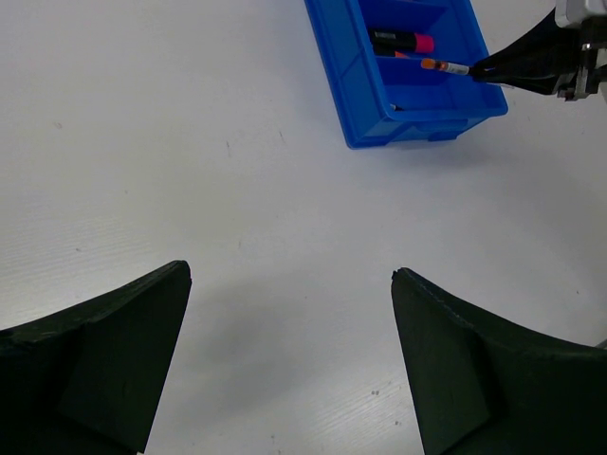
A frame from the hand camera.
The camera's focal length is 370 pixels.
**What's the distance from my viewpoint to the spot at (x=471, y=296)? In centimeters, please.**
Roughly 47.6 centimeters from the viewpoint.

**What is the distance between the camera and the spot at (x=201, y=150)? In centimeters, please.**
About 37.6 centimeters.

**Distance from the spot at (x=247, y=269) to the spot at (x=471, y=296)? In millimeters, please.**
I'd say 296 millimeters.

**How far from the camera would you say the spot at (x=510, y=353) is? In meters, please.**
About 0.063 meters.

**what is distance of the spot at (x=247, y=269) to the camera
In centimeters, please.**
Depth: 36.6 centimeters.

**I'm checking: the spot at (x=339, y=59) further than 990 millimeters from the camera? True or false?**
False.

